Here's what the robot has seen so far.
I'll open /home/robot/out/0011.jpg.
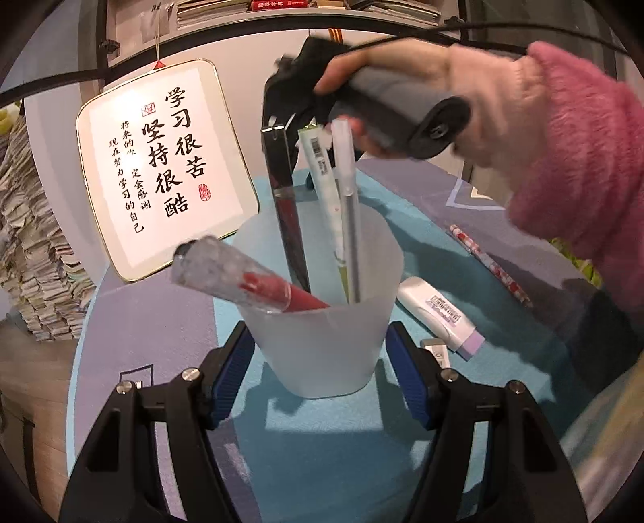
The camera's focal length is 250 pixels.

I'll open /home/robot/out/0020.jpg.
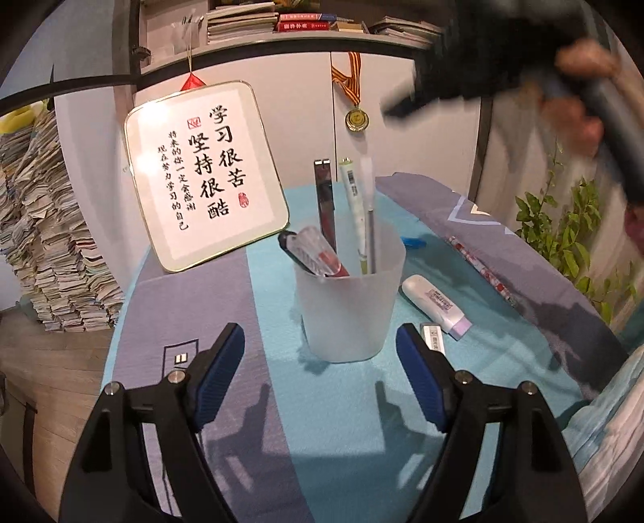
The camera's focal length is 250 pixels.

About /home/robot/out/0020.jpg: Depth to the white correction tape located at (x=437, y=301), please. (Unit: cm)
20.5
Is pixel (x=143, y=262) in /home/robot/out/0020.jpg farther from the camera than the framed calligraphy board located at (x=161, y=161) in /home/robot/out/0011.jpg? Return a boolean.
True
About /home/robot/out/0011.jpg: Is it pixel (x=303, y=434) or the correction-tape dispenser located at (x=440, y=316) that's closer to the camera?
pixel (x=303, y=434)
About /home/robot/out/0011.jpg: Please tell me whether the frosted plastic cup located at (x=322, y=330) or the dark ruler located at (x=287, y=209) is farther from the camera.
dark ruler
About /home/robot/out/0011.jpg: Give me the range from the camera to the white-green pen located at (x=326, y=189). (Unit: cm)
11.0
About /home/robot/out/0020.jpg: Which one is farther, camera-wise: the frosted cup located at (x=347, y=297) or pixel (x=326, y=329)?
pixel (x=326, y=329)
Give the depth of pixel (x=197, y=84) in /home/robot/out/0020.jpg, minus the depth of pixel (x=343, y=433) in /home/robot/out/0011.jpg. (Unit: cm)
27.3
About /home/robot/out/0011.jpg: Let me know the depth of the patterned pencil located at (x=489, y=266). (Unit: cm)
20.7
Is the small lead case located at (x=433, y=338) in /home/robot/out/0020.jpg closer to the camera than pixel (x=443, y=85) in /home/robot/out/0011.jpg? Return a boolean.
False
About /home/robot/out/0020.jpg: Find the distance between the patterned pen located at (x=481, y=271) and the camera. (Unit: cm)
25.2
